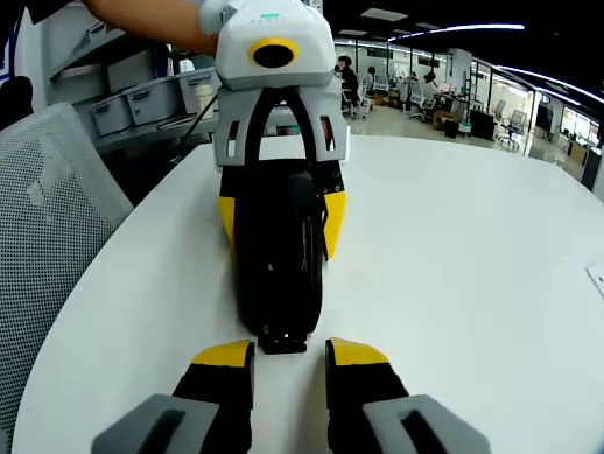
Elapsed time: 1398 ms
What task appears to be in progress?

Possibly positioning or testing two gripper devices.

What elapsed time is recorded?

1398 ms

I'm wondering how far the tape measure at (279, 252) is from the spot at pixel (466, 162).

0.446 m

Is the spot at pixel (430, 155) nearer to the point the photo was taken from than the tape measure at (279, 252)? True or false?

false

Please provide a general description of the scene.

The photo shows a white tabletop with gripper jaws tipped in yellow at the bottom edge and another grey, black and yellow device directly ahead. A grey mesh chair stands at the left. Behind the table is an office area with people, chairs and ceiling lights.

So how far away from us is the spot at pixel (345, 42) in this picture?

4.691 m

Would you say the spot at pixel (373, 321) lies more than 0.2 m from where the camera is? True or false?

false

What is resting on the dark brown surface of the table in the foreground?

The table's surface is white rather than dark brown, and a grey, black and yellow device is over it.

